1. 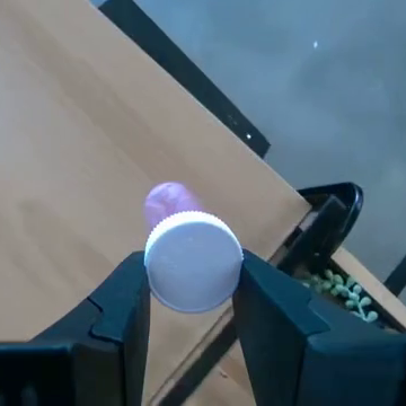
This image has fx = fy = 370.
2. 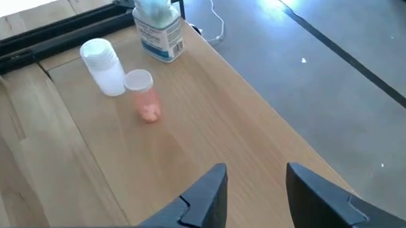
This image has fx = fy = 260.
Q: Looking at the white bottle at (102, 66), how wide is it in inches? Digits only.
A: 1.3
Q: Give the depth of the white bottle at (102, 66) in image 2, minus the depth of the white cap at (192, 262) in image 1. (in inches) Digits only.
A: 7.0
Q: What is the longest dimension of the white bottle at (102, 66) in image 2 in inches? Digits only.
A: 2.6
